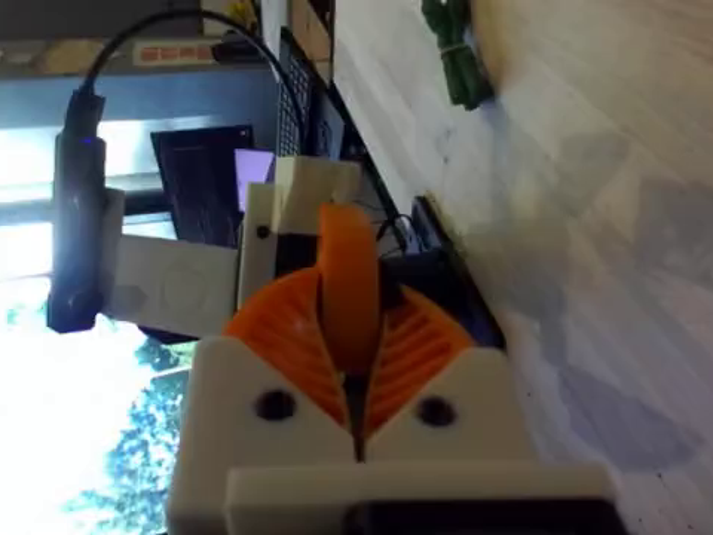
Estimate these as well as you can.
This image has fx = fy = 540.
Prompt: Which would the camera see as farther away: the point at x=484, y=80 or the table at x=637, y=223?
Response: the point at x=484, y=80

Prompt: Could you estimate how far the vegetable at x=456, y=54 is from the camera?
Response: about 403 millimeters

Prompt: Quick one: the point at x=55, y=367 nearer the lens than the point at x=199, y=462? (Y/N)
Response: N

Prompt: From the camera, how far is the point at x=520, y=46?
Response: about 351 millimeters

Prompt: For the log: distance between the point at x=712, y=118 and the vegetable at x=456, y=54?
Response: about 217 millimeters

Prompt: Give the depth of the point at x=3, y=144 relative to the camera.
Response: about 2939 millimeters

Prompt: depth from camera for the point at x=712, y=118
Response: about 223 millimeters

Prompt: Find the depth of the point at x=6, y=379.
Response: about 3000 millimeters

